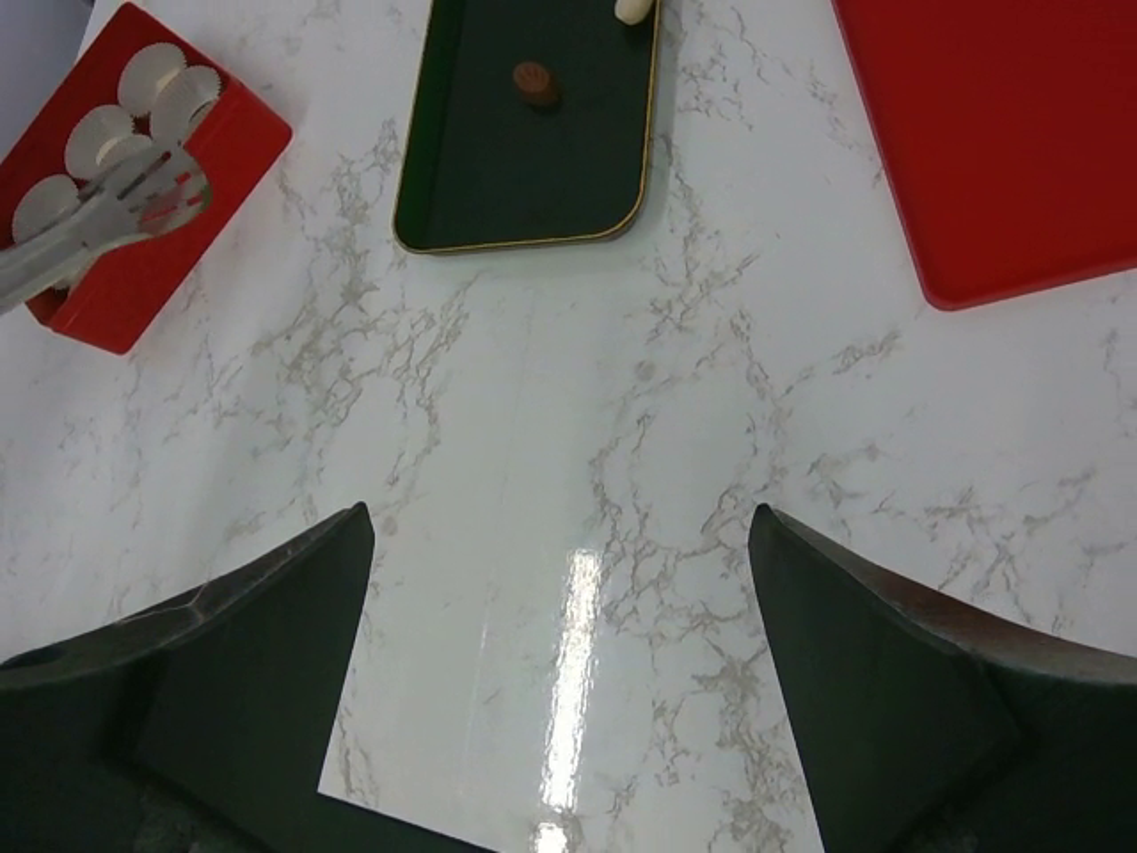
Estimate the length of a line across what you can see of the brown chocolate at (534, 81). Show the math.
Physical size ≈ 3.5 cm
Endpoints: (524, 60), (547, 106)
Size in pixels = √((547 − 524)² + (106 − 60)²) = 51 px
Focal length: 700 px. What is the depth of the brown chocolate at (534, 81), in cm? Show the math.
Distance from the camera = focal length × physical size ÷ size in pixels = 700 × 3.5 ÷ 51 = 48.0 cm
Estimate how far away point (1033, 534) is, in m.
0.329
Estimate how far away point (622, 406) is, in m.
0.418
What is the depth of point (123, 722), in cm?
6.7
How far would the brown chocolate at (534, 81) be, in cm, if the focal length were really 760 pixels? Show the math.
Distance from the camera = focal length × physical size ÷ size in pixels = 760 × 3.5 ÷ 51 = 52.2 cm
